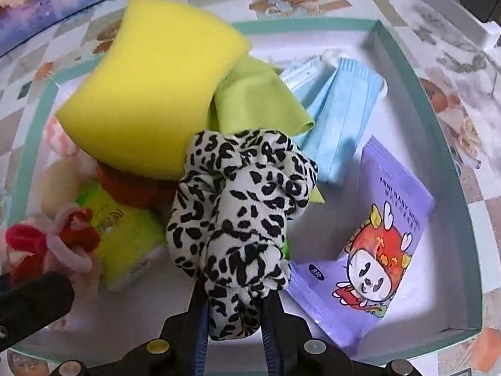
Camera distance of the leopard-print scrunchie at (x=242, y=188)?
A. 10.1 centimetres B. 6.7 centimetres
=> A. 10.1 centimetres
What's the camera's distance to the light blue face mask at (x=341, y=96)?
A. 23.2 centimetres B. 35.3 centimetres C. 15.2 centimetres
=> C. 15.2 centimetres
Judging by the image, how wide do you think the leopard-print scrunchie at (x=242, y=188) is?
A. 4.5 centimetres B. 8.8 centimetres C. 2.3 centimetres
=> A. 4.5 centimetres
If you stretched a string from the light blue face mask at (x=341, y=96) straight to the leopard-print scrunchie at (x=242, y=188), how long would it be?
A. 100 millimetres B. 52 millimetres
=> A. 100 millimetres
